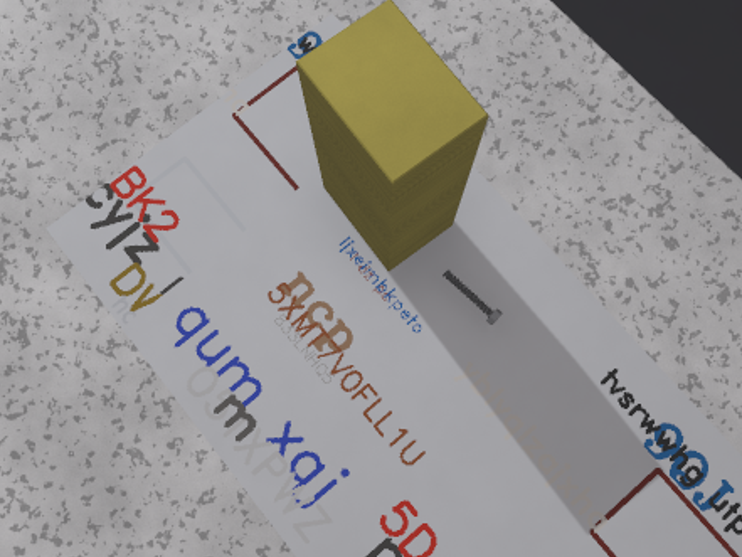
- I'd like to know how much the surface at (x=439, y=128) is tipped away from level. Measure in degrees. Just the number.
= 0
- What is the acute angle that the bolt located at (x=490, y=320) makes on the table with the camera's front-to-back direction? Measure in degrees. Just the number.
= 43
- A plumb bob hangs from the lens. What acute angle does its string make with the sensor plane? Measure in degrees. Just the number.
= 78
